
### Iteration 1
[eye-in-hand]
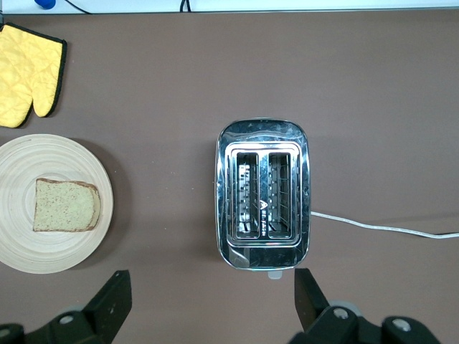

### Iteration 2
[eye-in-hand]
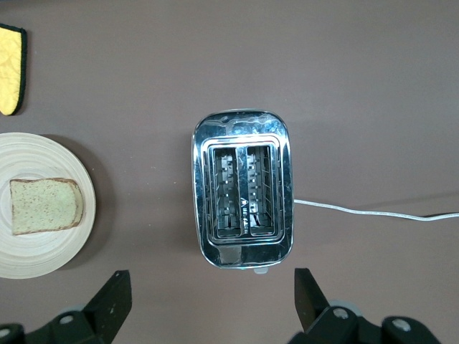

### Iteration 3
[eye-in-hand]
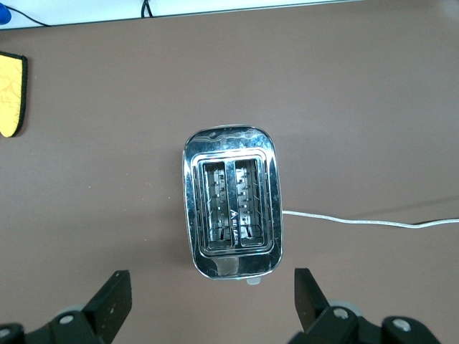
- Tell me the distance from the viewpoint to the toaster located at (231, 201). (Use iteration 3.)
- 44.9 cm
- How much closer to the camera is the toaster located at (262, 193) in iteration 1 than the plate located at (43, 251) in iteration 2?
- 14.2 cm
